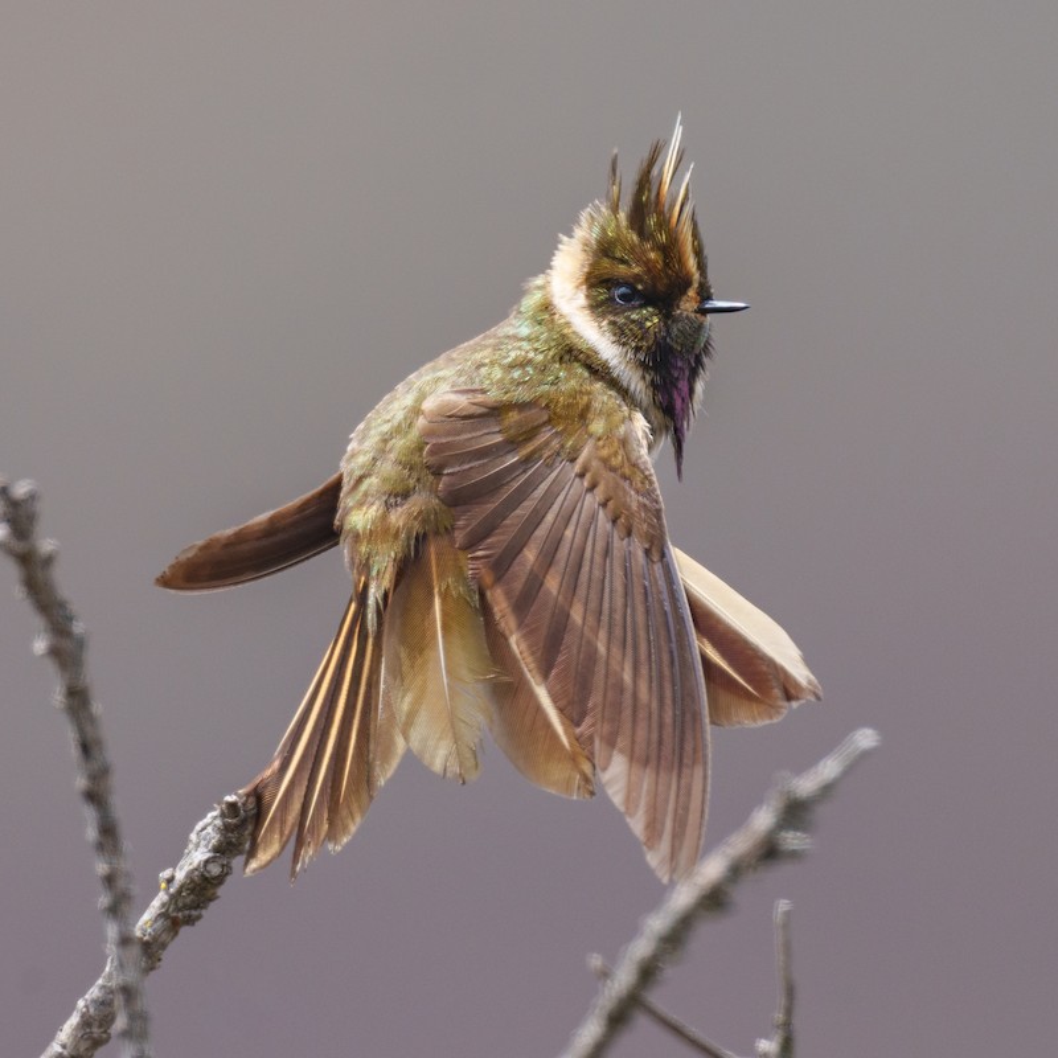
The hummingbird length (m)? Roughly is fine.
about 0.10 m
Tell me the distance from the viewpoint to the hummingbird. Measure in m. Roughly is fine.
about 0.28 m
